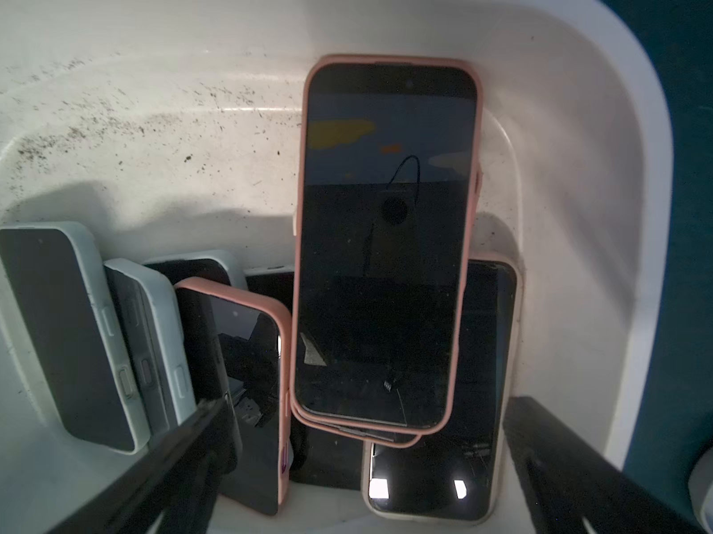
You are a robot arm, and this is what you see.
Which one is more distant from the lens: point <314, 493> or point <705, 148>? My answer is point <314, 493>.
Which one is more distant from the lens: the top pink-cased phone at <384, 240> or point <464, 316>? My answer is point <464, 316>.
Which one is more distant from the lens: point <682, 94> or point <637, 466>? My answer is point <637, 466>.
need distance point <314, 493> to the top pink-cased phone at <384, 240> Looks like 18.0 centimetres.
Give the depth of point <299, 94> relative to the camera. The depth is 15.0 centimetres.
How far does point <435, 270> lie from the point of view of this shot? Estimated at 13.7 centimetres.
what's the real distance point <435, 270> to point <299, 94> Estimated: 10.7 centimetres.
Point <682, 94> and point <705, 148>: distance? Just about 3.1 centimetres.
